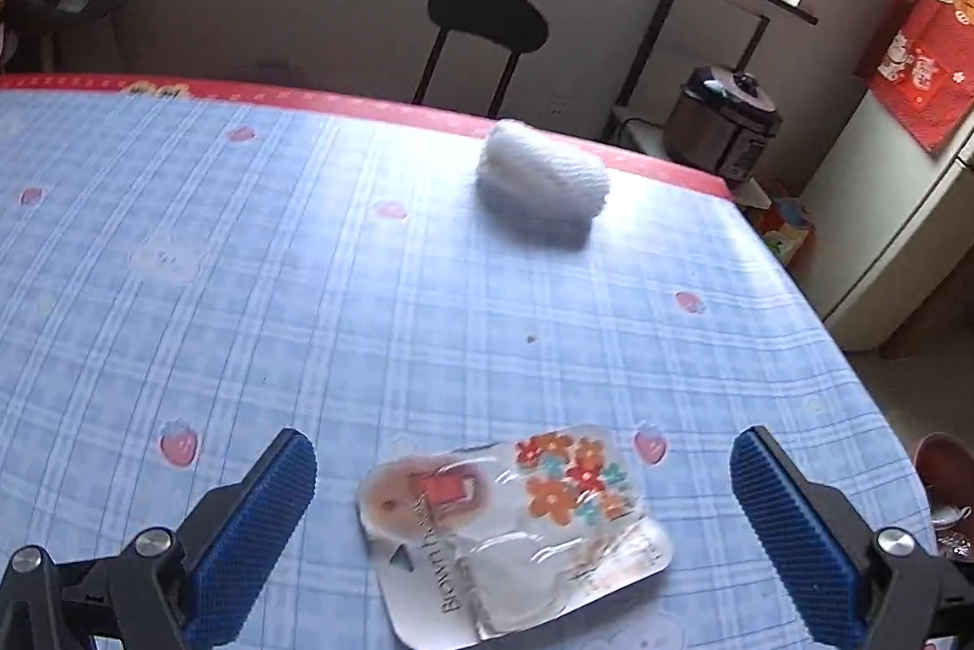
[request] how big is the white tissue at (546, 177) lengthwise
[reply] 11.8 cm
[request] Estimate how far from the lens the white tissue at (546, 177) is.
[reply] 43.7 cm
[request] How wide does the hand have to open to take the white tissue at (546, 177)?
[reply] 6.9 cm
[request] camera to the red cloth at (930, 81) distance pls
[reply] 111.7 cm
